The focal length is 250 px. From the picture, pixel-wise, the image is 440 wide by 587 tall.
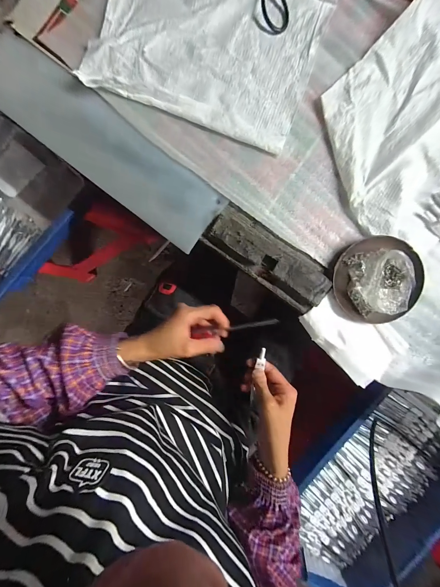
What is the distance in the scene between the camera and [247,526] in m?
0.34

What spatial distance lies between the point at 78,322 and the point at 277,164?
0.94 m

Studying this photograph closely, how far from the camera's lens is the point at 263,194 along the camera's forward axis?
0.34 metres

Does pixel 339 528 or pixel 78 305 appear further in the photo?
pixel 78 305

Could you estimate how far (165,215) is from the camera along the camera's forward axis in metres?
0.34

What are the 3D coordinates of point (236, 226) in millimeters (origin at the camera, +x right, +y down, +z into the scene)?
(21, -88, 323)

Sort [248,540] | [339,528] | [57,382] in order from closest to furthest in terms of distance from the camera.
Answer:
[57,382]
[248,540]
[339,528]

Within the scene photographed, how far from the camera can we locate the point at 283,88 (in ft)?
1.05

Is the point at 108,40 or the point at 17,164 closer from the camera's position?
the point at 108,40

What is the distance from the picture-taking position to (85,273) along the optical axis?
0.92 metres

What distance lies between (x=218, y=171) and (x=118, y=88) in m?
0.16

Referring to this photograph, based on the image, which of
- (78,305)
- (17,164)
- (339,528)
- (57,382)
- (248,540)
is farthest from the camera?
(78,305)

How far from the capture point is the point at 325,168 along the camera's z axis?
1.089 feet

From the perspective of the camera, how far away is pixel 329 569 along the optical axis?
21.17 inches

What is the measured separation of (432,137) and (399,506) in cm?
68.8

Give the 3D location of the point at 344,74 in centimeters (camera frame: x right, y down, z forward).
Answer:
(16.3, -28.7, 32.1)

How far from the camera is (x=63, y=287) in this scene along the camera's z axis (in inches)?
36.79

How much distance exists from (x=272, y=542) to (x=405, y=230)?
17.73 inches

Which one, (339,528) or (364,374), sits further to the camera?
(339,528)

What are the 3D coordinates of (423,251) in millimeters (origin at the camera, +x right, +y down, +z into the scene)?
(281, -59, 338)

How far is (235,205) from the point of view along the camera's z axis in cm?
34.0

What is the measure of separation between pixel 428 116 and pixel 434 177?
0.07m

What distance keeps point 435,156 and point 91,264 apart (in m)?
0.97
